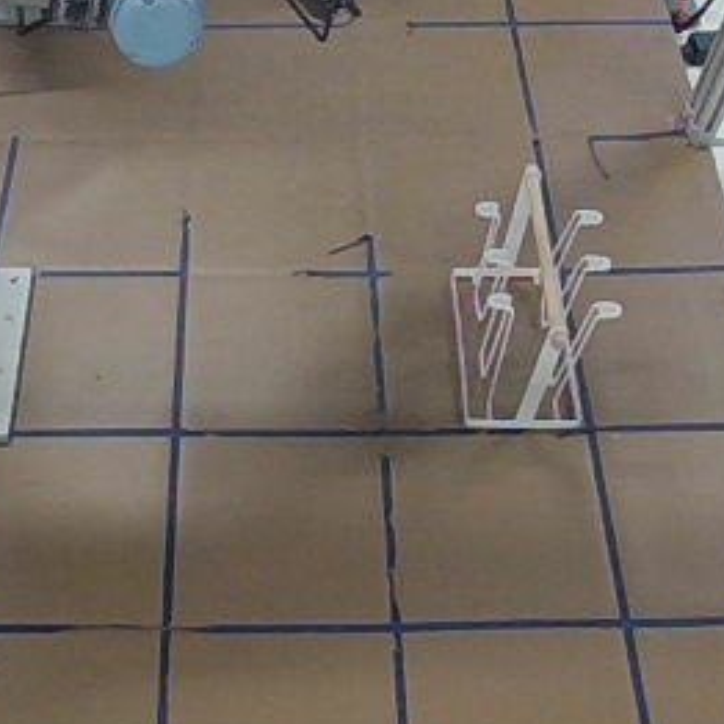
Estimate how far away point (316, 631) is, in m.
1.06
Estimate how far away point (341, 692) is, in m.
1.03
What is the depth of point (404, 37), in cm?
151.7
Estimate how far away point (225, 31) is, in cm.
152.8
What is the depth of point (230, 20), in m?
1.55
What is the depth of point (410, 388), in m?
1.21
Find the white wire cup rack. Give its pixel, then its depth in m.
(520, 344), 1.228 m
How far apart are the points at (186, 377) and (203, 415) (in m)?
0.06
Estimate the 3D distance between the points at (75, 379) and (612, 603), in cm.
65.9
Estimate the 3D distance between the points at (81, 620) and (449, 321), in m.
0.57
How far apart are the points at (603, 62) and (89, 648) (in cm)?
112.2
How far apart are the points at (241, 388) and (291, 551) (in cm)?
22.2
